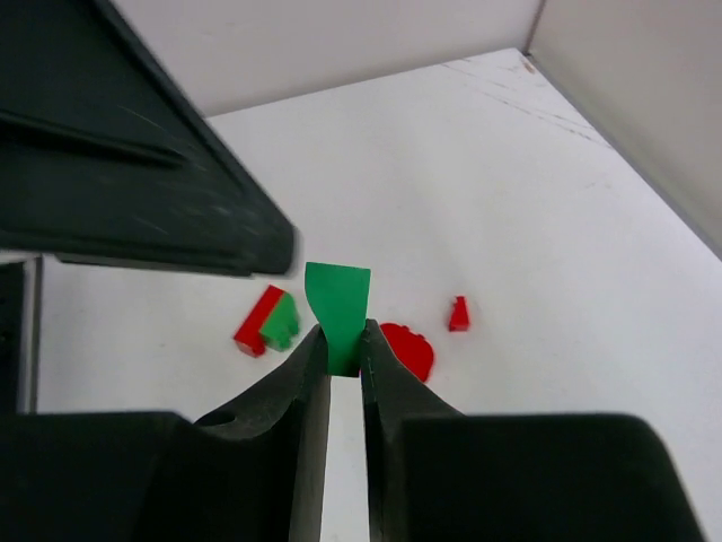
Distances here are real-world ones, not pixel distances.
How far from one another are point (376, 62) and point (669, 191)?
0.43 meters

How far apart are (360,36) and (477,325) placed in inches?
17.09

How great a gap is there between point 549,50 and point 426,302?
48.3 cm

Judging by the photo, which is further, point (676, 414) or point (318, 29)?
point (318, 29)

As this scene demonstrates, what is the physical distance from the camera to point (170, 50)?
54.6 cm

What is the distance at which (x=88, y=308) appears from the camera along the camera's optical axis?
45.6 centimetres

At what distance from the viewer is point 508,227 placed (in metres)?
0.50

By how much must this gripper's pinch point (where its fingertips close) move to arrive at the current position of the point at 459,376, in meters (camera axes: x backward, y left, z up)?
(-0.261, -0.094, -0.075)

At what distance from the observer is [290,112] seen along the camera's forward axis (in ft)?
2.02

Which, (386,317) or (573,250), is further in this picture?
(573,250)

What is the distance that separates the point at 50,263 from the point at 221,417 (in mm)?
527

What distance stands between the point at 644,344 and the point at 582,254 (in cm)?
11.0

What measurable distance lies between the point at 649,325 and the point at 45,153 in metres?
0.49

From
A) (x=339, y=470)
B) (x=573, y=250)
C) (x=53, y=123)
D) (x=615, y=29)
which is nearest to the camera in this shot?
(x=53, y=123)

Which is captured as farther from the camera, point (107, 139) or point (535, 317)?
point (535, 317)

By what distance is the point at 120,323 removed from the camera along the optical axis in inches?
17.59

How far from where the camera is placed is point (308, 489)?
3.29 inches

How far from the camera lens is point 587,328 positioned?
0.43 metres

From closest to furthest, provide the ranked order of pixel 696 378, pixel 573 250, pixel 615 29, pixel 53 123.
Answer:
pixel 53 123
pixel 696 378
pixel 573 250
pixel 615 29

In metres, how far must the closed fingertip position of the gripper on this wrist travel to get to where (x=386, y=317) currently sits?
0.30

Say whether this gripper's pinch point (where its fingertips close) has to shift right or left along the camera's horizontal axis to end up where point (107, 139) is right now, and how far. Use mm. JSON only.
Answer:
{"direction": "left", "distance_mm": 48}

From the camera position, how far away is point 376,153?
1.870 feet

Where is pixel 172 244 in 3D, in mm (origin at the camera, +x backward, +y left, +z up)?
(-100, 43, 7)

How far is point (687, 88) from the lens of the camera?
1.594ft

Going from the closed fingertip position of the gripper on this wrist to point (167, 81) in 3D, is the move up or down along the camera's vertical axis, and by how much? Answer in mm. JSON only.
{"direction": "up", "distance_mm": 62}

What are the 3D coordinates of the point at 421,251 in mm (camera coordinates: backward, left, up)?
(-487, -63, 25)

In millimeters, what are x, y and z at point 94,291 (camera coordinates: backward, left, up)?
(-467, 285, -19)
